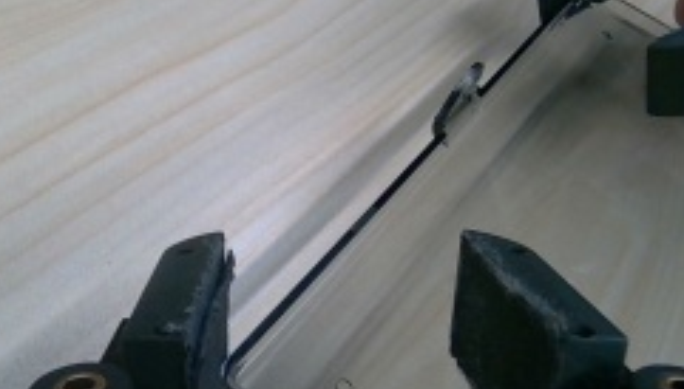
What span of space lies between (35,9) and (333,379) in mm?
140

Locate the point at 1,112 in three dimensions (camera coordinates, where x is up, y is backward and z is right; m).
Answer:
(0.022, -0.155, -0.089)

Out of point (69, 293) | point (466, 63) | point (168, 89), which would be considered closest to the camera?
point (69, 293)

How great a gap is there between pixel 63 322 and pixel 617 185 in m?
0.179

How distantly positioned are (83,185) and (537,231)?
0.130m

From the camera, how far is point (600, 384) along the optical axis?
71 mm

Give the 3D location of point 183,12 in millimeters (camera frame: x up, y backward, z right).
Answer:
(59, -202, -52)

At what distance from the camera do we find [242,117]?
181mm

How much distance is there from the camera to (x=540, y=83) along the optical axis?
0.240 metres

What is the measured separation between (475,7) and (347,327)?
0.163 meters

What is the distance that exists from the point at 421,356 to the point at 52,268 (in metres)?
0.089

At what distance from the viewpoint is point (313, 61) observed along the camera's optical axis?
0.681ft

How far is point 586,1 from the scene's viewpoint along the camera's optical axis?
0.720 feet

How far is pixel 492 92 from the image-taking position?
22.7cm

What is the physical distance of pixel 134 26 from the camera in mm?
191

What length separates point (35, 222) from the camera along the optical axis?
0.456 feet

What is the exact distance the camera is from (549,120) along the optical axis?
0.227 m

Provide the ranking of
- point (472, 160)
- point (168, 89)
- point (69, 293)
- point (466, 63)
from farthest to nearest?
point (466, 63)
point (472, 160)
point (168, 89)
point (69, 293)

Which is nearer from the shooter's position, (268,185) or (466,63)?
(268,185)

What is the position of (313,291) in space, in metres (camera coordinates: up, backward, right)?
(-0.024, -0.152, -0.007)

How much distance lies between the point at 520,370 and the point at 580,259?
12.1 cm

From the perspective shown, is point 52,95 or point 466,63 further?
point 466,63

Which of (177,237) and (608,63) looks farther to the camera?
(608,63)
